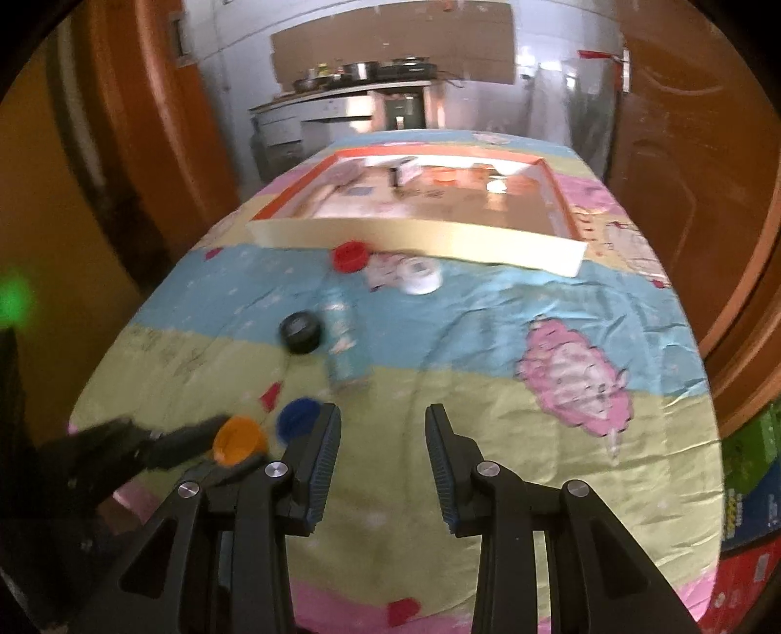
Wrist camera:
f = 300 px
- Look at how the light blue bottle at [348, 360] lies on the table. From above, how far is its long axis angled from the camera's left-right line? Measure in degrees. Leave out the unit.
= 76
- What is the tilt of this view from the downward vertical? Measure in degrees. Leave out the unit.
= 43
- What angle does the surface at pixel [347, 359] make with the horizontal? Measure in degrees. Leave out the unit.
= 4
